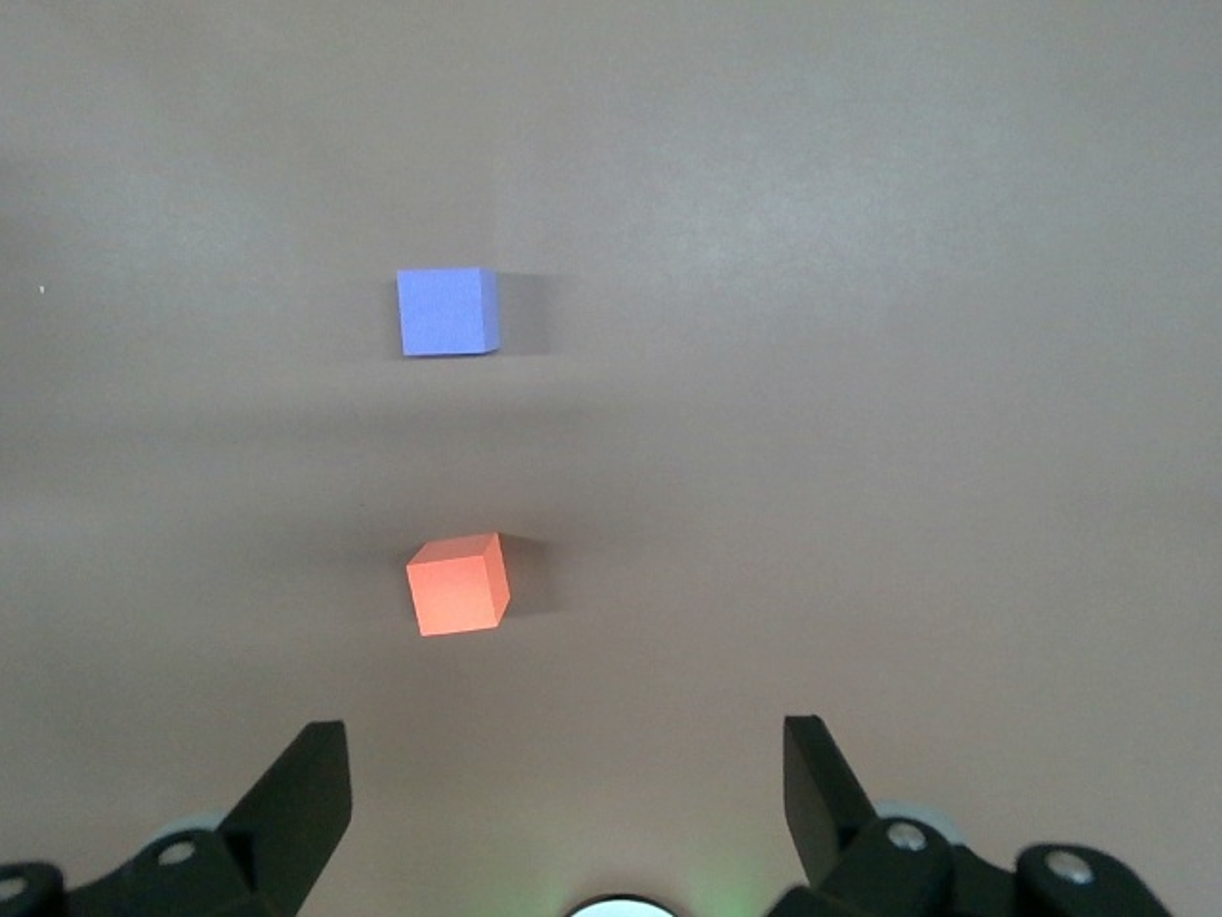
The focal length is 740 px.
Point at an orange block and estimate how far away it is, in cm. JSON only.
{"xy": [455, 574], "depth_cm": 57.0}
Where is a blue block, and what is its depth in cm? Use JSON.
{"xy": [447, 304], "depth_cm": 52.3}
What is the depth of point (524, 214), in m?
0.566
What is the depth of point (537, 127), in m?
0.552
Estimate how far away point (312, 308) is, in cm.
58.6
